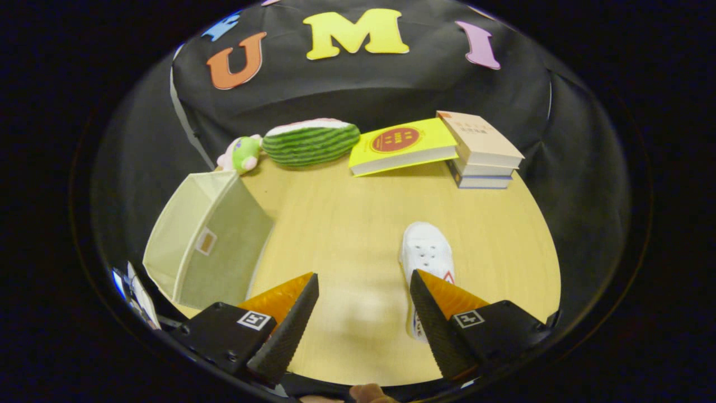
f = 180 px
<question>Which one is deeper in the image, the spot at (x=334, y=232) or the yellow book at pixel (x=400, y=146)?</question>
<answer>the yellow book at pixel (x=400, y=146)</answer>
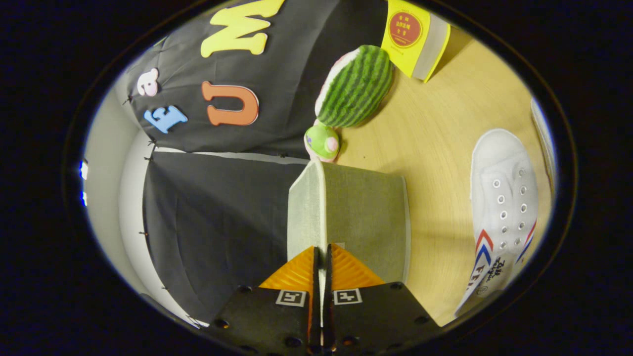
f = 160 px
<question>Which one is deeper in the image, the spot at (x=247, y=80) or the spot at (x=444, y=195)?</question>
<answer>the spot at (x=247, y=80)</answer>
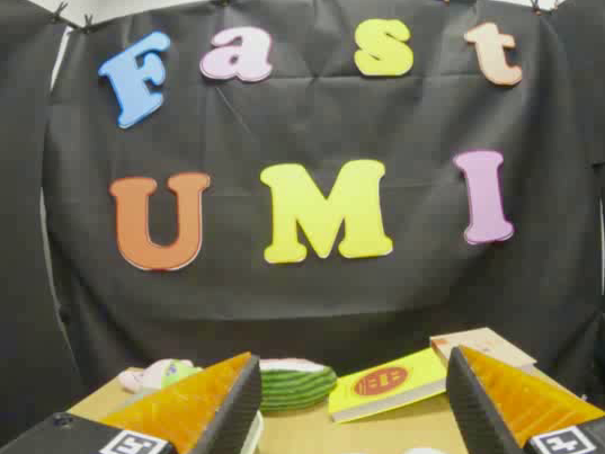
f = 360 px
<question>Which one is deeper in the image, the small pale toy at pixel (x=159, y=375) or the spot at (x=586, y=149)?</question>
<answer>the spot at (x=586, y=149)</answer>
